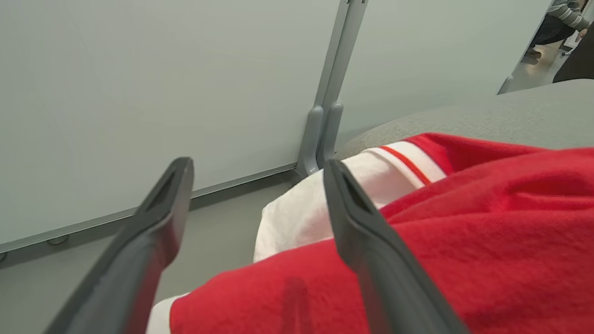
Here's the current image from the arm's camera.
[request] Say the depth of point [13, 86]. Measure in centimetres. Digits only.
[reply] 35.4
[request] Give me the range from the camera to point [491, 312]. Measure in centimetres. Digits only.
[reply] 10.7
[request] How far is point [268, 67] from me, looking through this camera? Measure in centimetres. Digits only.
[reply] 60.3
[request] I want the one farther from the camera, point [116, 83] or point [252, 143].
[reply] point [252, 143]
